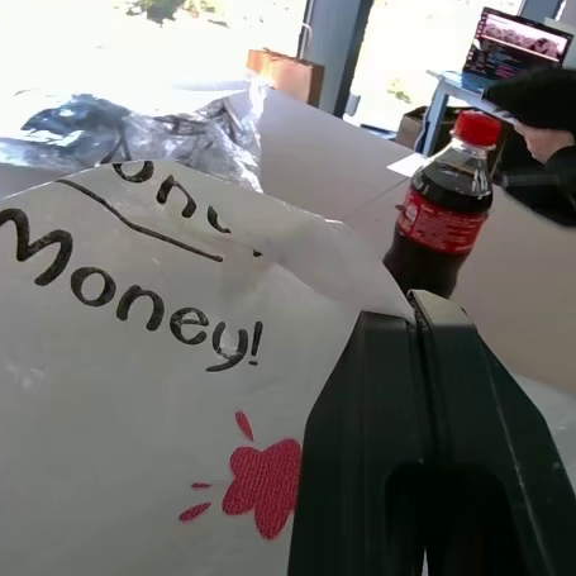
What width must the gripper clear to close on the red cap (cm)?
2.9 centimeters

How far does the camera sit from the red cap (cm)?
32.3 centimeters

